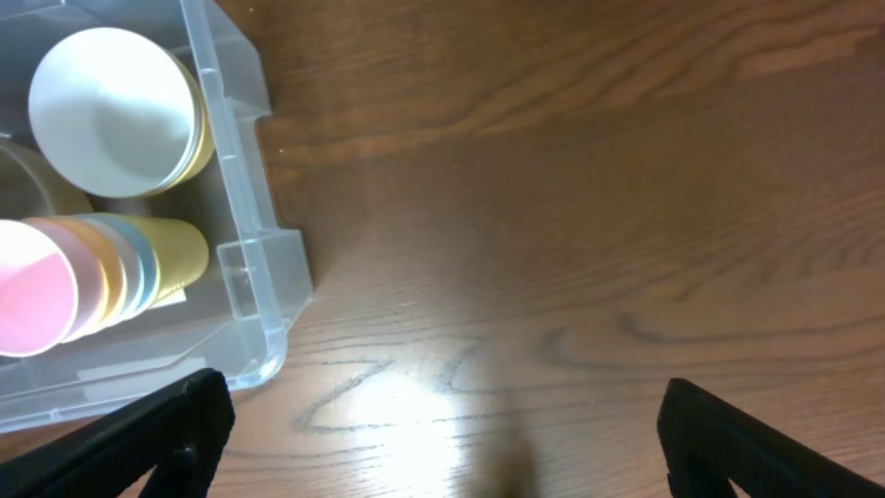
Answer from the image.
Could you tell me the side and height adjustment to line the gripper up with the white bowl at <112, 105>, in cm? Roughly is fine. Format: JSON Count right and up as positive. Answer: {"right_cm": -25, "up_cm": 3}
In the direction the fingers point, how far is the white bowl at <112, 105> ahead of the jaws, in cm? Roughly is fine. Format: JSON Answer: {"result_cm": 28}
Right or left: which way to slide the gripper toward the pink cup at <38, 282>? Format: JSON Answer: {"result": "left"}
gripper pushed 51 cm where it points... still short of the yellow cup at <173, 235>? Format: JSON Answer: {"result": false}
